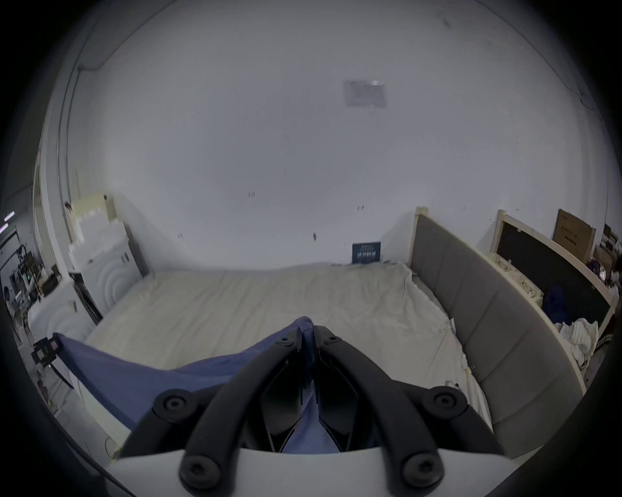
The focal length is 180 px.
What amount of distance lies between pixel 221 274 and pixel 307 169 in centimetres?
86.2

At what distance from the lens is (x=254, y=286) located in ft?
3.235

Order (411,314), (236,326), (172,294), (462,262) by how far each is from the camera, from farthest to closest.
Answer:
(172,294)
(236,326)
(411,314)
(462,262)

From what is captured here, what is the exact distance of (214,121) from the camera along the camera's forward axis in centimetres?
79.3

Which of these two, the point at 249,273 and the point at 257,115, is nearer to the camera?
the point at 257,115

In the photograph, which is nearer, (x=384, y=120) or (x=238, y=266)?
(x=384, y=120)

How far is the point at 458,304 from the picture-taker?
0.487m

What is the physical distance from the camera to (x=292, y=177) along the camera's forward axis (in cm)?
94.4

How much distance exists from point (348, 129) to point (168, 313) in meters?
1.372

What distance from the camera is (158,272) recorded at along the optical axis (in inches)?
46.95

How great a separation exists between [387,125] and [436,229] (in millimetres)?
610

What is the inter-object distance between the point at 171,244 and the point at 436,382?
168.0 centimetres

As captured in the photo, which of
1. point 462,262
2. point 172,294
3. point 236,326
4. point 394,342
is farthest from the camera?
point 172,294

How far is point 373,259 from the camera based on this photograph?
3.733 feet

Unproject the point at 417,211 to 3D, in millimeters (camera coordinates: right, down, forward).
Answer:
(623, -223, 948)

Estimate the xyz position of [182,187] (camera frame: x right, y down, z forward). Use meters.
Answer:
(-0.830, -0.397, 0.962)

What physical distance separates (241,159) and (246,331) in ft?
2.861

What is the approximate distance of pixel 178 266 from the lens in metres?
1.216

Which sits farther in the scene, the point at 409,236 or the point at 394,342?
the point at 409,236

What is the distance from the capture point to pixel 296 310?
779 millimetres

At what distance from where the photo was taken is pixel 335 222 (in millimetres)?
1047

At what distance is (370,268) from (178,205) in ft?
4.236

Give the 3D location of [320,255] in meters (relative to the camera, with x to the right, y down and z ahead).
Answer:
(0.059, 0.041, 1.138)
